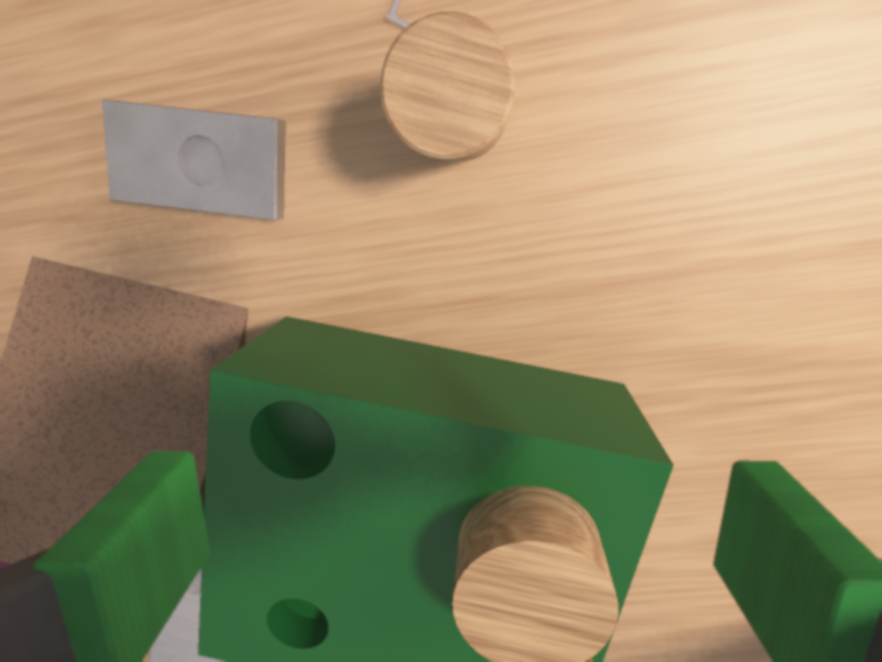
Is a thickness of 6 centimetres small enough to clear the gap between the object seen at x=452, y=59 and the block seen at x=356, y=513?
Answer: Yes
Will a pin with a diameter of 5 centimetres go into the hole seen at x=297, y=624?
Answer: No
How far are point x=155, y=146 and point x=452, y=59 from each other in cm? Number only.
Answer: 15
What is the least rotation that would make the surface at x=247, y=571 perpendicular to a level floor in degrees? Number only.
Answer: 90
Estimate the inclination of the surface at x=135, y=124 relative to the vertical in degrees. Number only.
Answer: 90
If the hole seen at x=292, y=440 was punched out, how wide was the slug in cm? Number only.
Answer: 3
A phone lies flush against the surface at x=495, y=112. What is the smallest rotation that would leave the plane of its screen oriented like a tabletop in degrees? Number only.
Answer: 1
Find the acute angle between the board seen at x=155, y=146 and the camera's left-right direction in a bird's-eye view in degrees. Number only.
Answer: 6
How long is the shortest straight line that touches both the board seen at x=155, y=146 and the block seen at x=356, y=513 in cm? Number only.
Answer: 5
